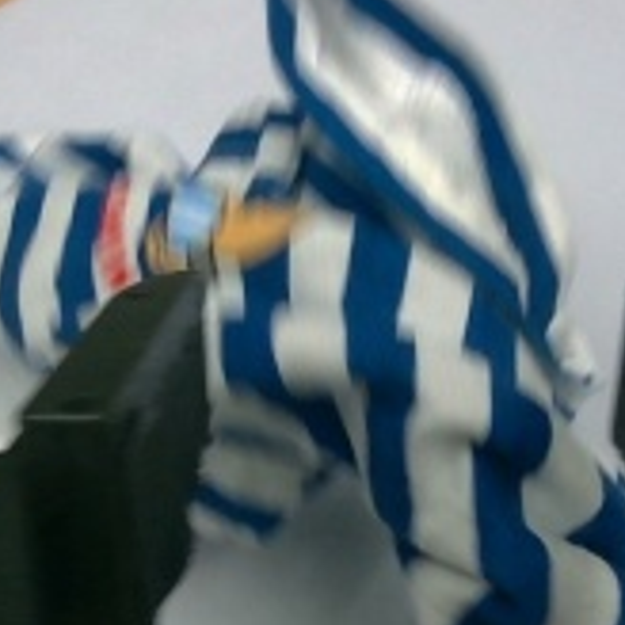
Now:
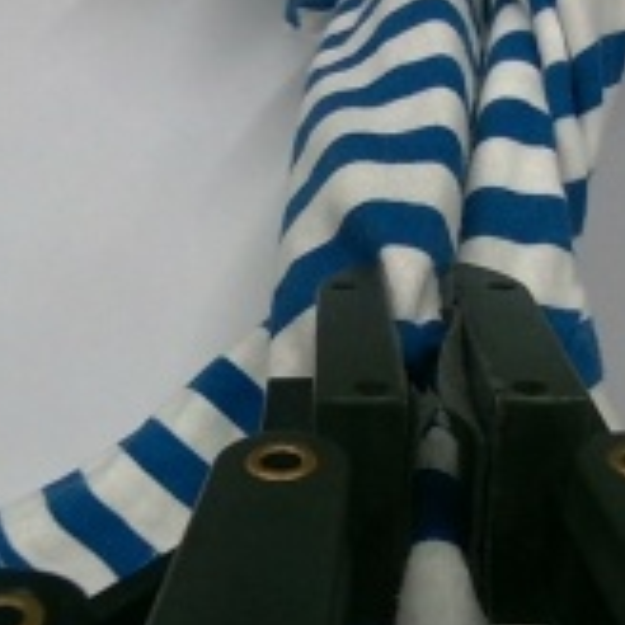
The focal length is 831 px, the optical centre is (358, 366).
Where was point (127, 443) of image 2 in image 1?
out of view
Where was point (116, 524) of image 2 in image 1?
out of view
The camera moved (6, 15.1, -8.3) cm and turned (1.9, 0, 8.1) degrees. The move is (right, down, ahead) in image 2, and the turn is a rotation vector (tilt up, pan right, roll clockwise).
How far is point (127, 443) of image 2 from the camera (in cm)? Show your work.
Same point in image 1: out of view, so can't triangulate
Depth by eye: about 18.7 cm
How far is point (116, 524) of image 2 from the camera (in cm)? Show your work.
Same point in image 1: out of view, so can't triangulate
Depth by eye: about 17.8 cm
